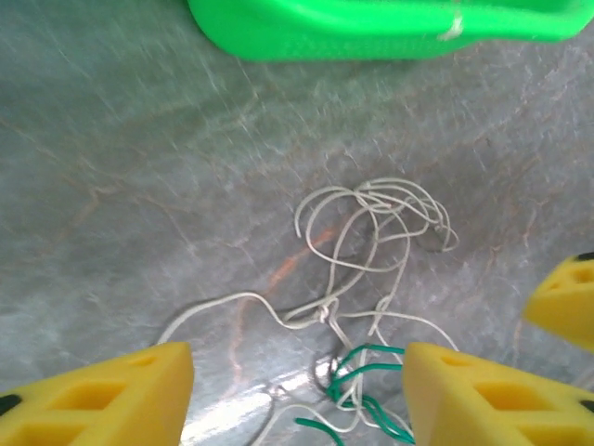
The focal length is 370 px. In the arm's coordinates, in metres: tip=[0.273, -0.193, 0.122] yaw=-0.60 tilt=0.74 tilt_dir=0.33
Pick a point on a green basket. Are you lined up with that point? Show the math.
Green basket: pixel (256, 30)
Going straight down, the gripper lands at: (198, 314)
Error right in the image ~ 0.014 m
Error up in the image ~ 0.134 m
Image right, in the arm's axes = (cos(yaw), sin(yaw)) = (cos(-0.60), sin(-0.60)) = (0.825, -0.565)
Image up, in the arm's axes = (-sin(yaw), cos(yaw)) = (0.565, 0.825)
Move = error right * image right + error up * image up = 0.014 * (0.825, -0.565) + 0.134 * (0.565, 0.825) = (0.087, 0.103) m
Goal = tip + move = (0.273, -0.193) + (0.087, 0.103) = (0.360, -0.090) m
Length of the move = sqrt(0.087**2 + 0.103**2) = 0.135 m
Lined up (within 0.02 m)? 0.135 >= 0.02, so no
